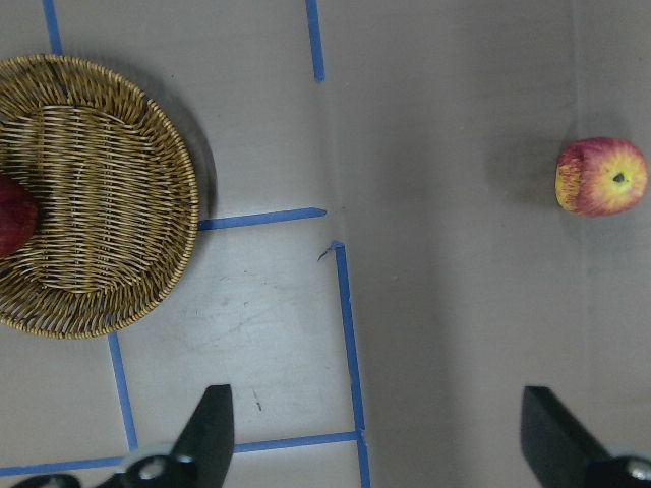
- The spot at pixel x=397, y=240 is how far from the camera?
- Around 0.461 metres
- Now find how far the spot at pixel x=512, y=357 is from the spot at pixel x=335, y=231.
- Around 0.222 metres
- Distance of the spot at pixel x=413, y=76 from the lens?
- Around 0.439 metres
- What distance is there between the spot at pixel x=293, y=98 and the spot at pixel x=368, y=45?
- Around 0.085 metres
